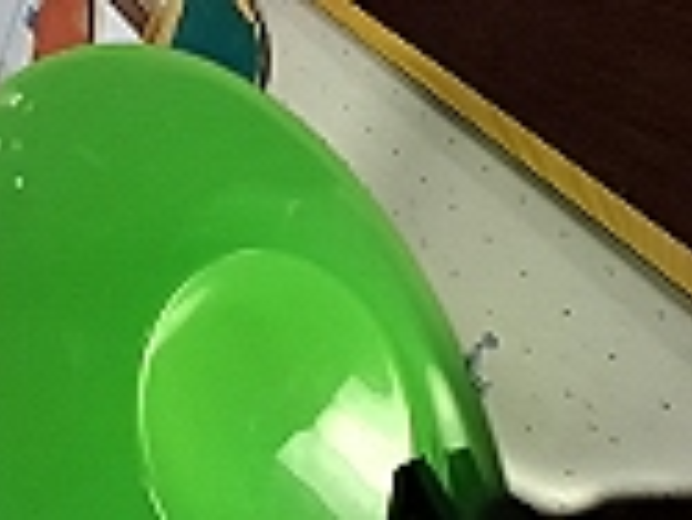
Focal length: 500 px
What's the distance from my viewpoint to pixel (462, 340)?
About 9.9 in

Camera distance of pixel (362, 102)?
About 11.8 in

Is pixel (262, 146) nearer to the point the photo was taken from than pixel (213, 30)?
Yes

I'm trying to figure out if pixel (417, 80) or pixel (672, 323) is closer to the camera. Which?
Pixel (672, 323)

